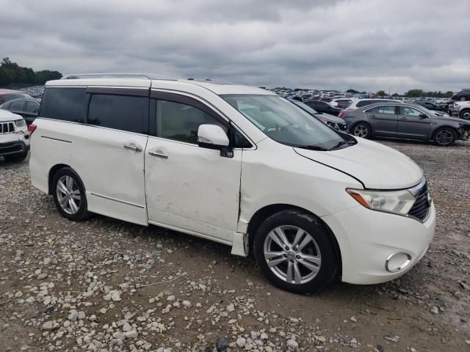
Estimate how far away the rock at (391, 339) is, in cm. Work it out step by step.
Edge pixels: (384, 337), (399, 339)
Physical span: about 11.3 cm
Apparent span = sqrt((399 - 384)^2 + (339 - 337)^2) = 15 px
Focal length: about 380 px
Distance = focal length * physical span / apparent span = 380 * 11.3 / 15 = 286.3 cm
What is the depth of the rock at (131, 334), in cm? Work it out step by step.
Edge pixels: (123, 336), (137, 332)
Physical span: about 10.6 cm
Apparent span = sqrt((137 - 123)^2 + (336 - 332)^2) = 15 px
Distance = focal length * physical span / apparent span = 380 * 10.6 / 15 = 268.5 cm
